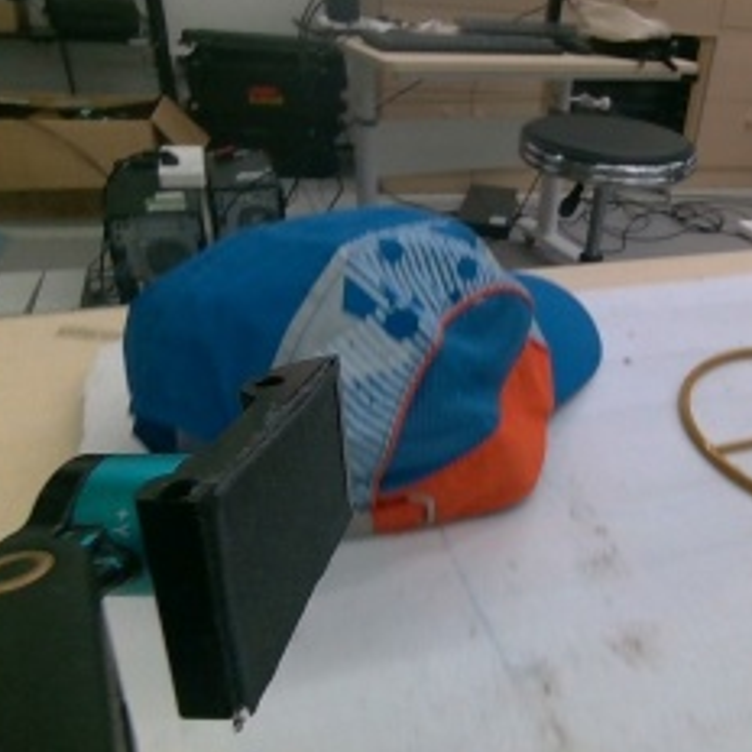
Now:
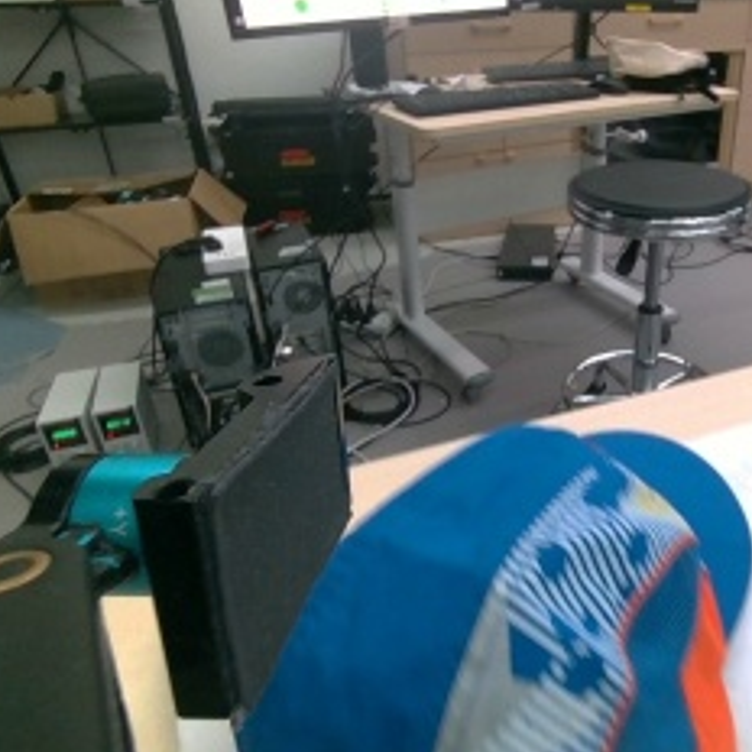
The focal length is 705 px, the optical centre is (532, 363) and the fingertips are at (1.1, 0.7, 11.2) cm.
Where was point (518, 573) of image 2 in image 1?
[360, 247]
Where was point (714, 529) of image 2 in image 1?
[563, 327]
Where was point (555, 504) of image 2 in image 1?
[404, 225]
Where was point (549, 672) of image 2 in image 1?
[373, 314]
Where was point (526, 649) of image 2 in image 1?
[357, 296]
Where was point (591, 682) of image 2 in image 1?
[408, 333]
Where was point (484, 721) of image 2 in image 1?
[316, 336]
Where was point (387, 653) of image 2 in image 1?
[249, 288]
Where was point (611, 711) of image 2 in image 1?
[420, 355]
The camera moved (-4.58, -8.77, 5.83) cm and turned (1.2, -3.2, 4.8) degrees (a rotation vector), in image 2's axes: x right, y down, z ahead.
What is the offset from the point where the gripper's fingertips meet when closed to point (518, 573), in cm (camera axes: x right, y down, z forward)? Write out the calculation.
Same point in image 1: (360, 247)
Lens distortion: small
With the camera's turn undone = (360, 247) rotated by (-1.2, 3.2, -4.8) degrees = (393, 276)
Shift in y = 276 - 573 = -297 px
Pixels from centre = 276 - 363 = -87 px
Depth = (focal length * move down - pixels from centre * move ahead) / shift = (705 * (-8.77) - (-87) * 5.83) / (-297) = (-6182.85 - (-507.21)) / (-297) = -5675.64 / (-297) = 19.1 cm
Right of the camera = (x - centre x) * depth / focal length = (518 - 532) * 19.1 / 705 = -0.4 cm
Down from the camera = (y - centre y) * depth / focal length = (573 - 363) * 19.1 / 705 = 5.7 cm
Offset = (right, down, depth) - fingertips = (-0.4, 5.7, 19.1) - (1.1, 0.7, 11.2) = (-1.5, 5.0, 7.9) cm
Would closing now pinch that exact spot? no
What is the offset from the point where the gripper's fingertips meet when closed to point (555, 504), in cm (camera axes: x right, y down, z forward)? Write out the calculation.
Same point in image 1: (404, 225)
Lens distortion: small
With the camera's turn undone = (404, 225) rotated by (-1.2, 3.2, -4.8) degrees = (434, 251)
Shift in y = 251 - 504 = -253 px
Pixels from centre = 251 - 363 = -112 px
Depth = (focal length * move down - pixels from centre * move ahead) / shift = (705 * (-8.77) - (-112) * 5.83) / (-253) = (-6182.85 - (-652.96)) / (-253) = -5529.89 / (-253) = 21.9 cm
Right of the camera = (x - centre x) * depth / focal length = (555 - 532) * 21.9 / 705 = 0.7 cm
Down from the camera = (y - centre y) * depth / focal length = (504 - 363) * 21.9 / 705 = 4.4 cm
Offset = (right, down, depth) - fingertips = (0.7, 4.4, 21.9) - (1.1, 0.7, 11.2) = (-0.4, 3.7, 10.7) cm
Would closing now pinch that exact spot? no
